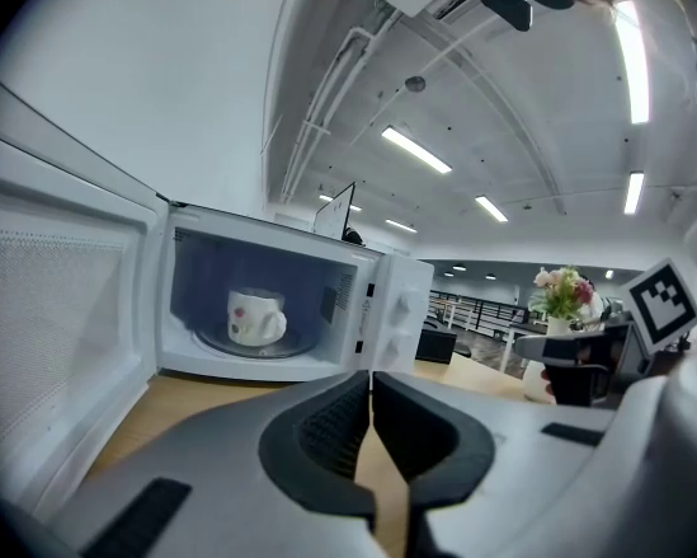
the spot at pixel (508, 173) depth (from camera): 2.88 meters
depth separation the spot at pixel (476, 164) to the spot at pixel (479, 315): 1.43 meters
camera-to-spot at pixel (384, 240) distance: 5.88 meters
